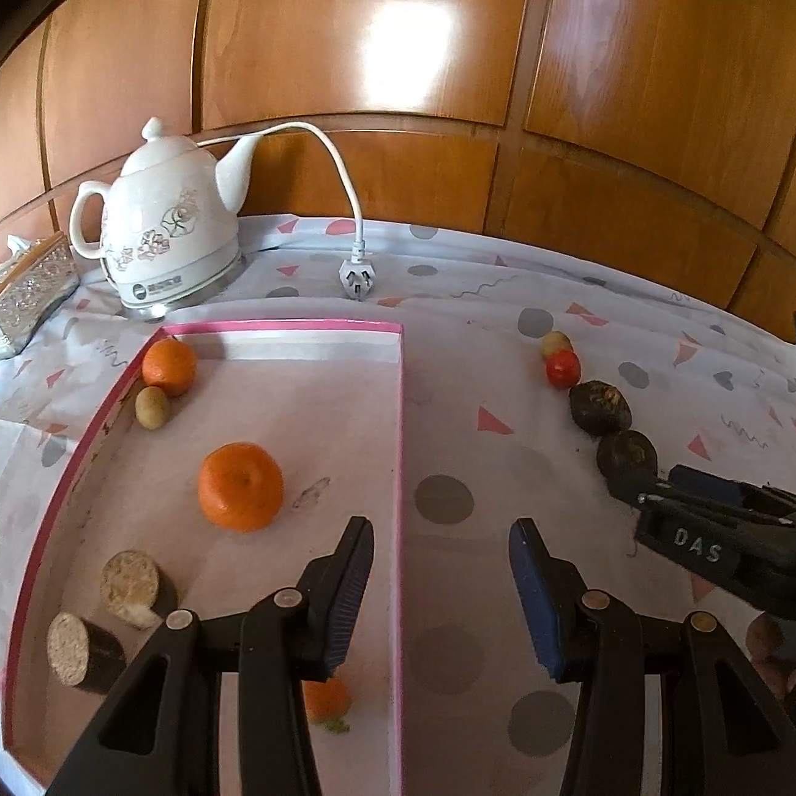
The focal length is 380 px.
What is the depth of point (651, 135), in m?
0.28
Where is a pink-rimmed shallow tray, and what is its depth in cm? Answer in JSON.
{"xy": [311, 390], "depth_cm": 22.2}
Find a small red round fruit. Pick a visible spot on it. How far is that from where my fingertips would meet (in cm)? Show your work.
Where the fingertips would meet: at (438, 524), depth ≈ 13.1 cm
Small red round fruit: at (563, 368), depth ≈ 25.3 cm
Ahead = object depth - fingertip depth = 25.3 - 13.1 = 12.2 cm
Right of the fingertips ≈ 8.8 cm
Down from the fingertips ≈ -7.5 cm
Total distance = sqrt(ahead^2 + right^2 + down^2) = sqrt(12.2^2 + 8.8^2 + (-7.5)^2) = 16.8 cm
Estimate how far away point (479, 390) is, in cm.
24.5
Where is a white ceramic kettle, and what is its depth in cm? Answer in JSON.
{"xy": [168, 244], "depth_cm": 23.6}
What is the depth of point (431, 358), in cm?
25.7
